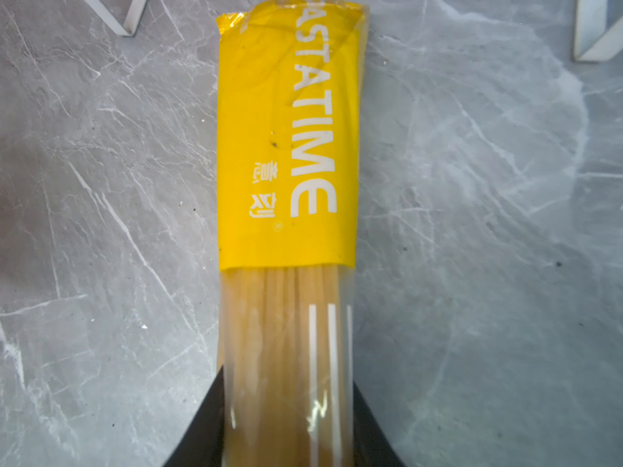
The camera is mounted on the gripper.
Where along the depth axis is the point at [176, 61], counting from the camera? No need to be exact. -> 7 inches
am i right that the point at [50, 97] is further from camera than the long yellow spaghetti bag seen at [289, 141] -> yes
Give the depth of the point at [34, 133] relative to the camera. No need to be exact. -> 7 inches
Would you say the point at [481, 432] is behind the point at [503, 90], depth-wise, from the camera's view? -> no
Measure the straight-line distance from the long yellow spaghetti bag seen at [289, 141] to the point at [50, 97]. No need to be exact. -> 9 inches
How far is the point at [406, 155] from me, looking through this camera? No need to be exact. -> 6 inches
